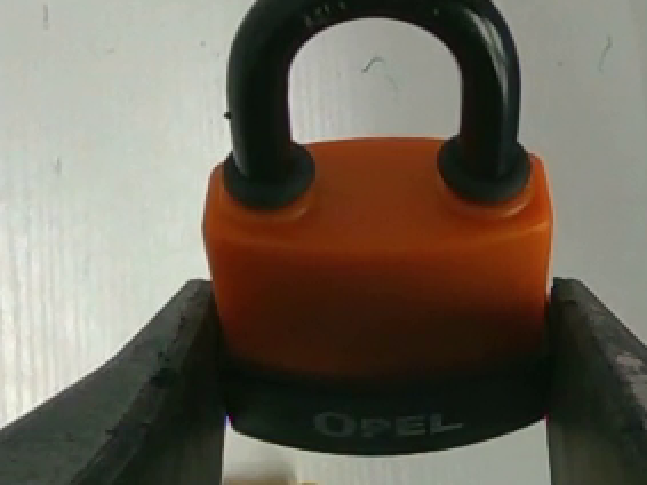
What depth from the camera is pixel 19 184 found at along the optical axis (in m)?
0.30

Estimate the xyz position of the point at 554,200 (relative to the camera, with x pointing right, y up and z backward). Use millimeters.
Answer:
(103, 19, -433)

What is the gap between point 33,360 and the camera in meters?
0.31

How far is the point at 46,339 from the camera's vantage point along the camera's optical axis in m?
0.31

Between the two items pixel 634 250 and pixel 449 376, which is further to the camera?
pixel 634 250

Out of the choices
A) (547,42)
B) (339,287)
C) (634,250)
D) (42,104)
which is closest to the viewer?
(339,287)

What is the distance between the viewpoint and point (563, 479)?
0.401 feet

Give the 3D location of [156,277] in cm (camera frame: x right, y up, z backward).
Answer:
(-5.3, -1.1, -32.6)

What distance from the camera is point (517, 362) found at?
0.13 meters

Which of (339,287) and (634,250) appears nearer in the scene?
(339,287)

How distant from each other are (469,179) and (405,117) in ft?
0.86

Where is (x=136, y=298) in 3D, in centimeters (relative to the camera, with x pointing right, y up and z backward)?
(-5.9, -1.7, -32.3)

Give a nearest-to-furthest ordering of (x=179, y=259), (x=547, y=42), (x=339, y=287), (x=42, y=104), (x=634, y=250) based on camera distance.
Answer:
(x=339, y=287) → (x=42, y=104) → (x=179, y=259) → (x=547, y=42) → (x=634, y=250)

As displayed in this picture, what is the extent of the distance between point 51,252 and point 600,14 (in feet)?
0.88

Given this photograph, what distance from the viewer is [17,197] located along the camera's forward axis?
0.977 feet

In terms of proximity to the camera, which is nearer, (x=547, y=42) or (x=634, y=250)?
(x=547, y=42)

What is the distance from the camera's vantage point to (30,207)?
30.0cm

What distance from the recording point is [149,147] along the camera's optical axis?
0.32 metres

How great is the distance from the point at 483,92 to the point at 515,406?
4.5 centimetres

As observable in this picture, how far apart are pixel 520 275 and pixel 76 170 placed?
211 millimetres

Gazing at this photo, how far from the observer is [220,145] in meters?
0.33

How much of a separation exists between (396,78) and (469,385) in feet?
0.84
